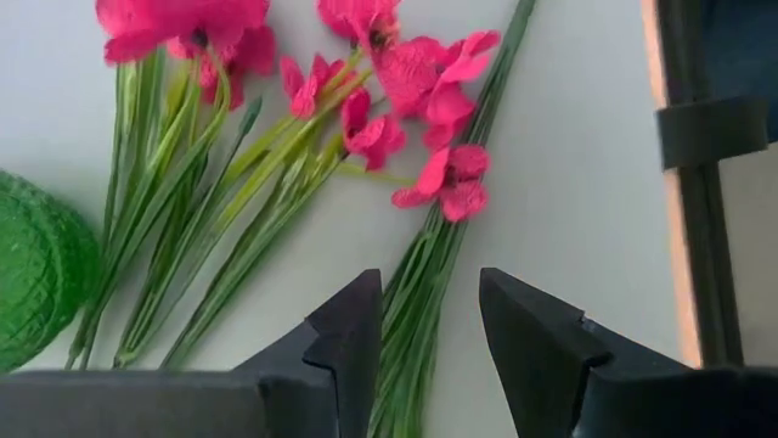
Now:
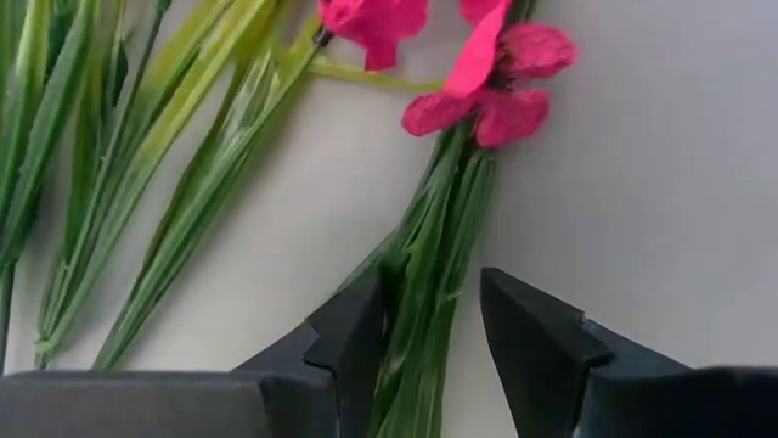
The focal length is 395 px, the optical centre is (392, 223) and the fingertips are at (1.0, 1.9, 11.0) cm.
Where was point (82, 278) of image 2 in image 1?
[164, 303]
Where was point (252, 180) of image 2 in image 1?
[287, 238]
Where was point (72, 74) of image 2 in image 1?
[184, 173]
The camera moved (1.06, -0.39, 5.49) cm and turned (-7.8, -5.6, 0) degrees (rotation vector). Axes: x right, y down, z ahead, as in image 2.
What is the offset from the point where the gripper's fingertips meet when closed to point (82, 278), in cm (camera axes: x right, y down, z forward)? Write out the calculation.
Same point in image 1: (164, 303)
Lens distortion: small
With the camera's turn undone = (164, 303) rotated by (7.8, 5.6, 0) degrees = (216, 246)
Disparity in x = 216 − 82 = 134 px
Pixels from centre = 216 − 392 = -176 px
Depth = (focal length × move right − pixels from centre × move ahead) / disparity = (395 × 1.06 − (-176) × 5.49) / 134 = (418.7 − (-966.24)) / 134 = 1384.94 / 134 = 10.3 cm
Right of the camera = (x − centre x) × depth / focal length = (82 − 392) × 10.3 / 395 = -8.1 cm
Down from the camera = (y − centre y) × depth / focal length = (278 − 223) × 10.3 / 395 = 1.4 cm
Offset = (right, down, depth) − fingertips = (-8.1, 1.4, 10.3) − (1.0, 1.9, 11.0) = (-9.1, -0.5, -0.7) cm
Between the fingers? no
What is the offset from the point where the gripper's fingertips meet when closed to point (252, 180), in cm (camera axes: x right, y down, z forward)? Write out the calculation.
Same point in image 1: (287, 238)
Lens distortion: small
With the camera's turn undone = (287, 238) rotated by (7.8, 5.6, 0) degrees = (327, 184)
Disparity in x = 327 − 252 = 75 px
Pixels from centre = 327 − 392 = -65 px
Depth = (focal length × move right − pixels from centre × move ahead) / disparity = (395 × 1.06 − (-65) × 5.49) / 75 = (418.7 − (-356.85)) / 75 = 775.55 / 75 = 10.3 cm
Right of the camera = (x − centre x) × depth / focal length = (252 − 392) × 10.3 / 395 = -3.7 cm
Down from the camera = (y − centre y) × depth / focal length = (180 − 223) × 10.3 / 395 = -1.1 cm
Offset = (right, down, depth) − fingertips = (-3.7, -1.1, 10.3) − (1.0, 1.9, 11.0) = (-4.7, -3.0, -0.7) cm
Between the fingers? no
